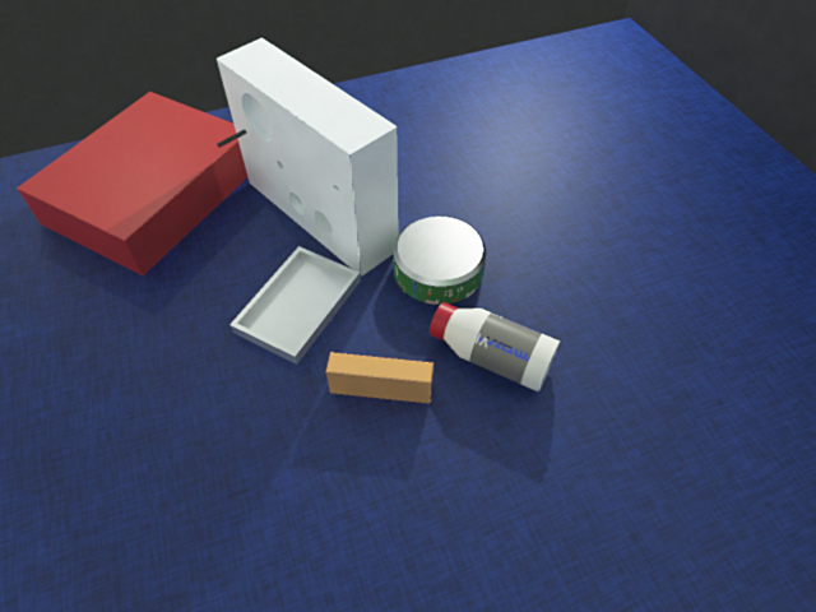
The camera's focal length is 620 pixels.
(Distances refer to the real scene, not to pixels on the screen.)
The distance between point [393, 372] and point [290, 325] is 118 millimeters.
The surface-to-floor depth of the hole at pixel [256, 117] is 9 millimeters.
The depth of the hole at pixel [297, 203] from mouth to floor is 7 millimeters.
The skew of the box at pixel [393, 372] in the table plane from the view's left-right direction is 7°.
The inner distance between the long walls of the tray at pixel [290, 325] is 60 millimeters.
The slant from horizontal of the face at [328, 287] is 0°.
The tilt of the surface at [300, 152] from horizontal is 90°.
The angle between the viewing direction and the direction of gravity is 37°.
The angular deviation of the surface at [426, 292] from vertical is 0°.
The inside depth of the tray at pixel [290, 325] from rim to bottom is 8 millimeters.
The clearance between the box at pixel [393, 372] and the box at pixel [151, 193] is 217 millimeters.
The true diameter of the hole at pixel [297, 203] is 24 millimeters.
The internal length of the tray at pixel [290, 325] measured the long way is 96 millimeters.
